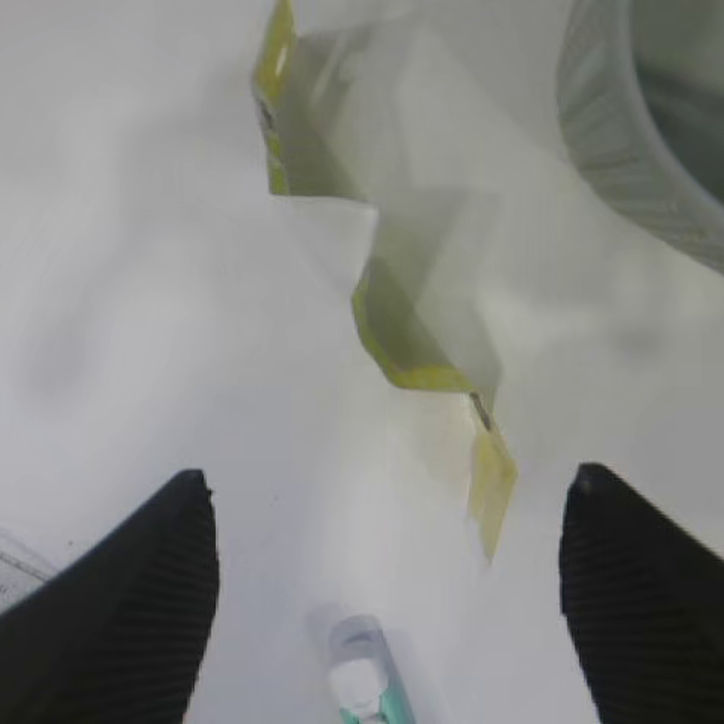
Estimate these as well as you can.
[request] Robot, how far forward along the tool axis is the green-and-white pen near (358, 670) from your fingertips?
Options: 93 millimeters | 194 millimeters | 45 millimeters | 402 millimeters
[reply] 45 millimeters
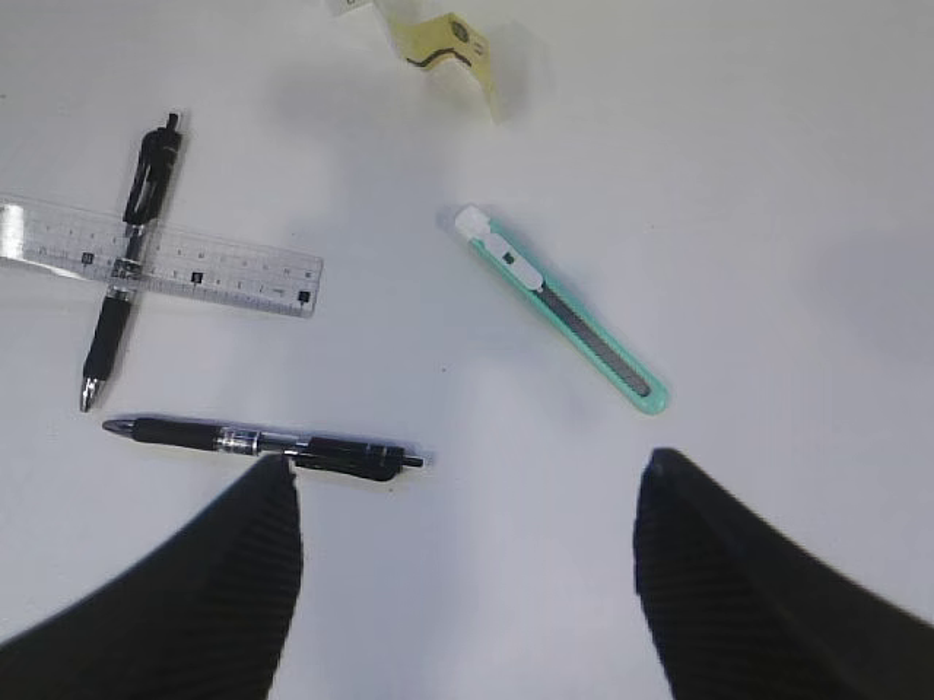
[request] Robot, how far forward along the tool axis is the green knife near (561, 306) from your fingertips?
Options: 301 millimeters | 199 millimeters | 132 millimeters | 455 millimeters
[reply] 199 millimeters
